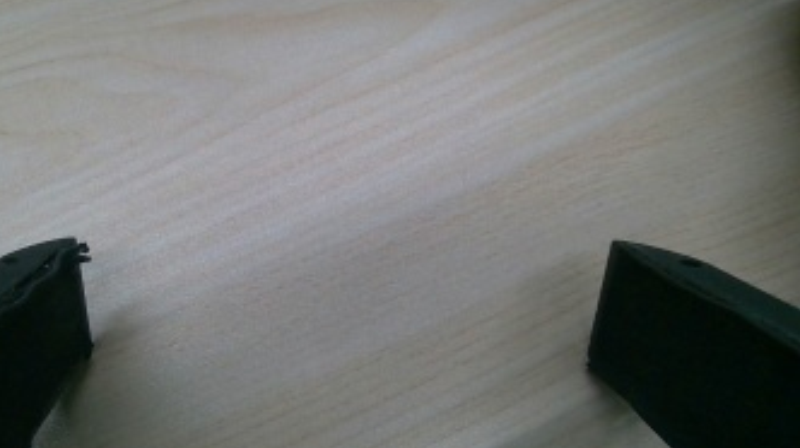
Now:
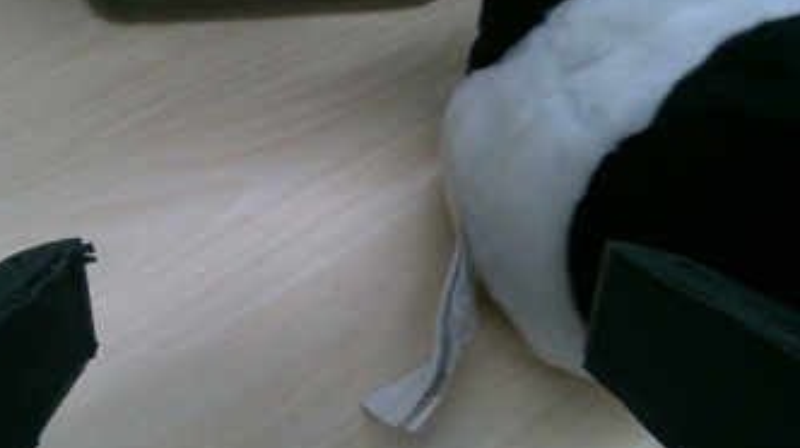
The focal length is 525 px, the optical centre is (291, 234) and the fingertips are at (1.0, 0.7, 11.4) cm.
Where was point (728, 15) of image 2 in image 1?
out of view
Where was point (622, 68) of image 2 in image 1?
out of view
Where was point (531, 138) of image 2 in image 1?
out of view
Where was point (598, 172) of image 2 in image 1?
out of view
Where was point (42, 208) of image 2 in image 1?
[127, 12]
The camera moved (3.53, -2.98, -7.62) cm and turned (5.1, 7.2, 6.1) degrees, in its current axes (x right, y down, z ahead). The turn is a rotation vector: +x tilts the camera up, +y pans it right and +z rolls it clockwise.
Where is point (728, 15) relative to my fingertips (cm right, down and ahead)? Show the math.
Same point in image 1: out of view, so can't triangulate
Depth ≈ 12.0 cm
Right of the camera = (x − centre x) × depth / focal length = (728 − 291) × 12.0 / 525 = 10.0 cm
Down from the camera = (y − centre y) × depth / focal length = (15 − 234) × 12.0 / 525 = -5.0 cm
Offset = (right, down, depth) − fingertips = (10.0, -5.0, 12.0) − (1.0, 0.7, 11.4) = (9.0, -5.7, 0.6) cm
Between the fingers? no
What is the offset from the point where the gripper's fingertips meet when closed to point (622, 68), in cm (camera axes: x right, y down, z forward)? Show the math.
Same point in image 1: out of view, so can't triangulate
Depth ≈ 12.9 cm
Right of the camera = (x − centre x) × depth / focal length = (622 − 291) × 12.9 / 525 = 8.1 cm
Down from the camera = (y − centre y) × depth / focal length = (68 − 234) × 12.9 / 525 = -4.1 cm
Offset = (right, down, depth) − fingertips = (8.1, -4.1, 12.9) − (1.0, 0.7, 11.4) = (7.1, -4.8, 1.5) cm
Between the fingers? no
